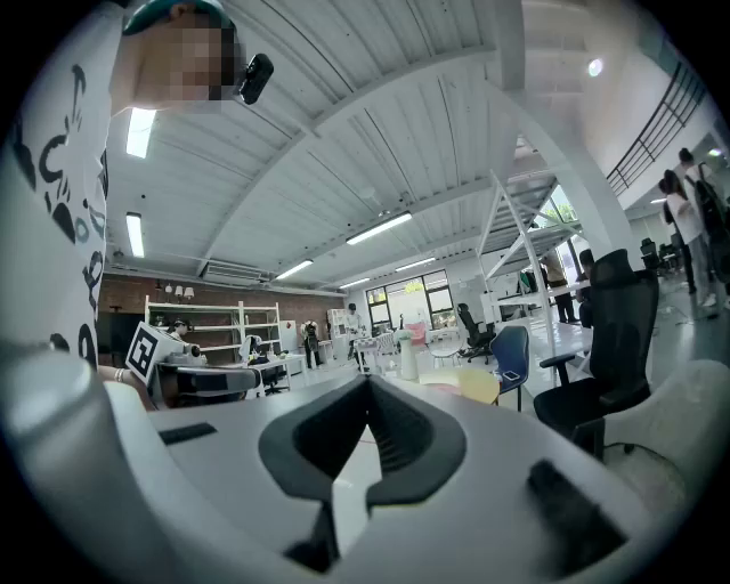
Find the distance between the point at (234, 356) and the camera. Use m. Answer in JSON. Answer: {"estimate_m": 3.483}
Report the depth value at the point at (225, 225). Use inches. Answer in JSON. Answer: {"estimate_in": 79.0}
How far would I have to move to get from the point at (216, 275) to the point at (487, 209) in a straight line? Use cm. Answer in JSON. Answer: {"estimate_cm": 619.1}
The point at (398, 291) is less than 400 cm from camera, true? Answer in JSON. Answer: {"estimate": false}
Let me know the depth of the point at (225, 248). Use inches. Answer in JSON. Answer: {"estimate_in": 112.6}
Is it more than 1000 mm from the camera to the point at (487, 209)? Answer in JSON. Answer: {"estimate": true}
